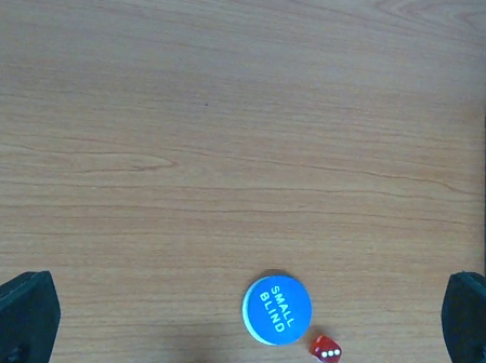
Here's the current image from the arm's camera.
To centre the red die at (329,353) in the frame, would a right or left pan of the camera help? right
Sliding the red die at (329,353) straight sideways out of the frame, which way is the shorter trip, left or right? right
